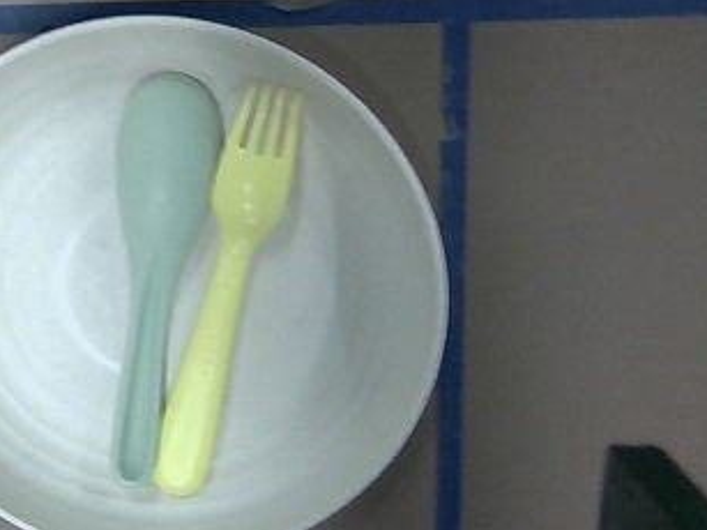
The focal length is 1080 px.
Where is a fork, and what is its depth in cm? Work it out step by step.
Pixel: (249, 192)
Opposite edges: (175, 494), (277, 85)
Apparent size = √((277 - 175)² + (494 - 85)²) = 422 px
Physical size ≈ 15.5 cm
Depth = focal length × physical size / apparent size = 1080 × 15.5 / 422 = 39.7 cm
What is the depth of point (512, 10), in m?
0.37
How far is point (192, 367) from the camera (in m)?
0.39
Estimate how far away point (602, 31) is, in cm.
37.2
